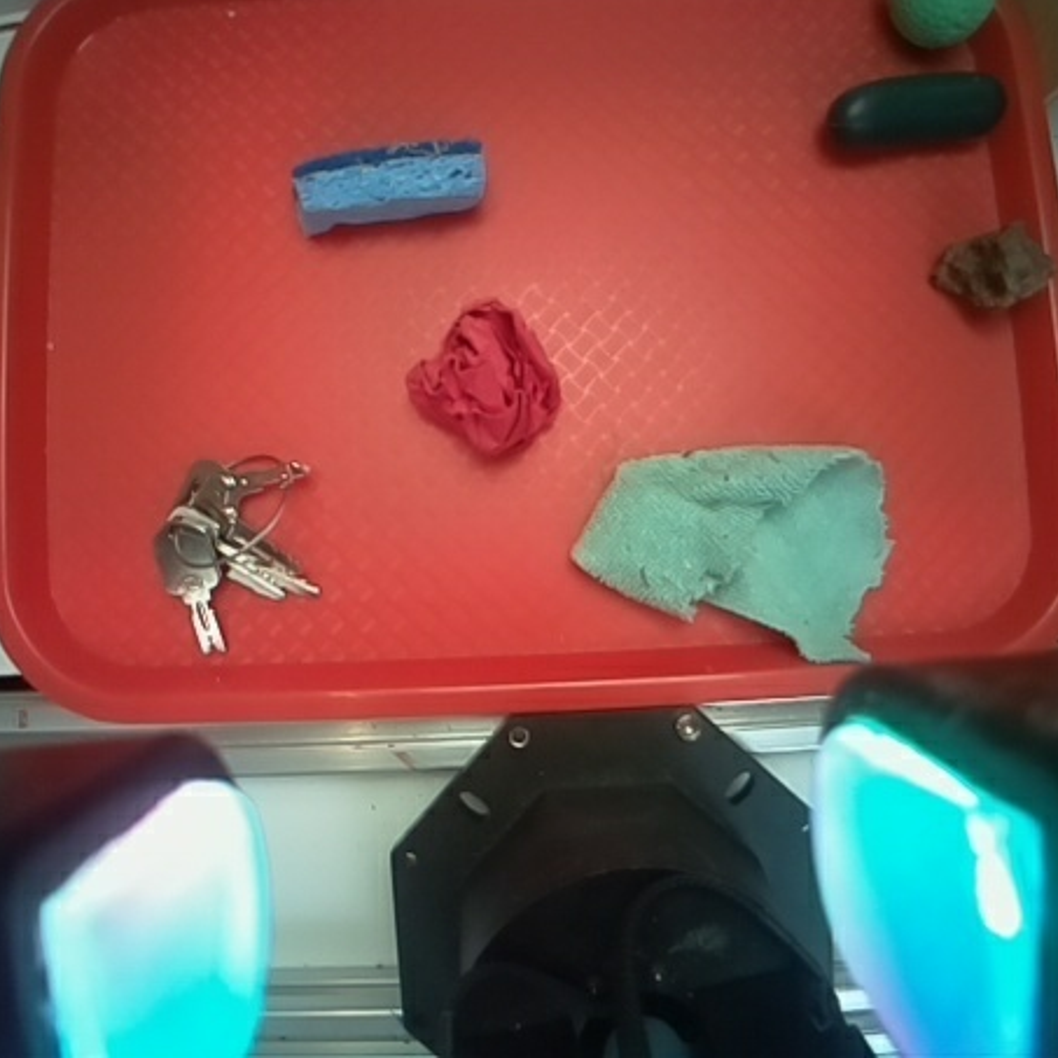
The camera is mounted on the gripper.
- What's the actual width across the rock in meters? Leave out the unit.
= 0.041
